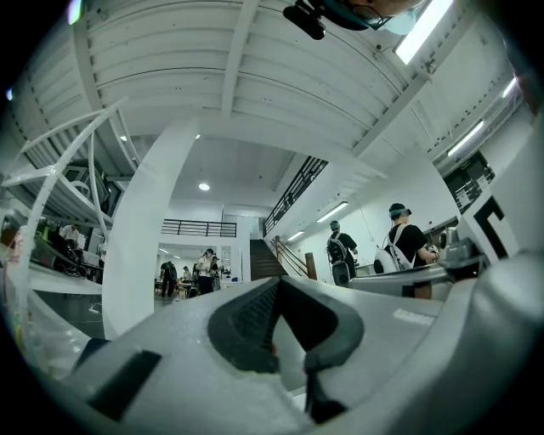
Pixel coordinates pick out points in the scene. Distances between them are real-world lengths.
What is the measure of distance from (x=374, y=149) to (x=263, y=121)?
1.982 meters

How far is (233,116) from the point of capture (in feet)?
4.047

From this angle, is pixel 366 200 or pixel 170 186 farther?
pixel 366 200

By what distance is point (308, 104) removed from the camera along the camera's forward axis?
1241mm

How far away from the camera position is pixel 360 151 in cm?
171.5

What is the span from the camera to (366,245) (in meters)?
2.672

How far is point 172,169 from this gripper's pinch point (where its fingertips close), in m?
1.184

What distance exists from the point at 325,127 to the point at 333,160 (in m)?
0.512

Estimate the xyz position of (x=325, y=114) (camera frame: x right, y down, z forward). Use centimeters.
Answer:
(65.6, -132.8, 134.6)

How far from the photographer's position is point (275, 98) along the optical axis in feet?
3.827

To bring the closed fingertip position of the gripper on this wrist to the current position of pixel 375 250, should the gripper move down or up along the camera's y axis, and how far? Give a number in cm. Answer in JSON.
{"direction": "down", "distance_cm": 72.2}

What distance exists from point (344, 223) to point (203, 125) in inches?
145.74

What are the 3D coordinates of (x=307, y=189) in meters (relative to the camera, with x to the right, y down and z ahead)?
(0.786, -0.652, 3.079)

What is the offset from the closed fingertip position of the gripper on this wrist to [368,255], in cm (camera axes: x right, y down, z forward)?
(219.0, 87.3, 247.3)

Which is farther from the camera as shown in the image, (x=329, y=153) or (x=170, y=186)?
(x=329, y=153)

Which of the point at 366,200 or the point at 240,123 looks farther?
the point at 366,200

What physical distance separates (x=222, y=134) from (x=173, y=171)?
2.373ft

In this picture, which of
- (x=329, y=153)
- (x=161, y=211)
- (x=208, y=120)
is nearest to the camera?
(x=161, y=211)

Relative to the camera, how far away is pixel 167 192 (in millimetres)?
797

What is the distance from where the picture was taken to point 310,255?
9.242 ft

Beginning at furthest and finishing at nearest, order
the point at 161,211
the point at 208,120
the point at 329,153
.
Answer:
the point at 329,153 → the point at 208,120 → the point at 161,211

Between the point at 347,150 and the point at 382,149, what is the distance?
0.814 metres

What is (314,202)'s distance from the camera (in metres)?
3.014

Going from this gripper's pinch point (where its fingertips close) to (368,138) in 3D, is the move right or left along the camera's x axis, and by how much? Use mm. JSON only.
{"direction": "right", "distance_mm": 1423}

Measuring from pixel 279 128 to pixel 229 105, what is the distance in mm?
645

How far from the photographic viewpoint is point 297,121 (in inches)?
56.45

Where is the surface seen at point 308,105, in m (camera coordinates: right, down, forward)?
(0.407, -1.345, 1.249)
